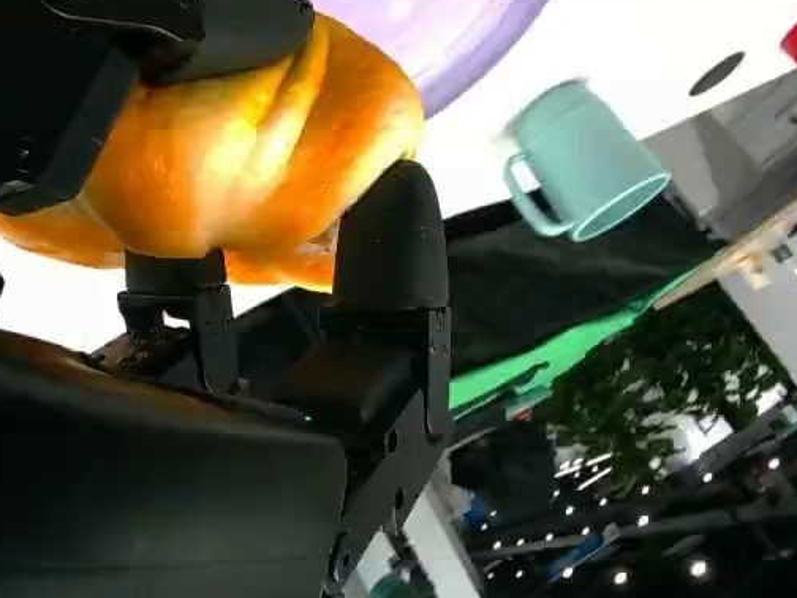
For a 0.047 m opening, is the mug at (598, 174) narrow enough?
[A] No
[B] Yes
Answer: [A] No
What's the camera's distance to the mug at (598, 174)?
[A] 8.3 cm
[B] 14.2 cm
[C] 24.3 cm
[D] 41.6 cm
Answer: [D] 41.6 cm
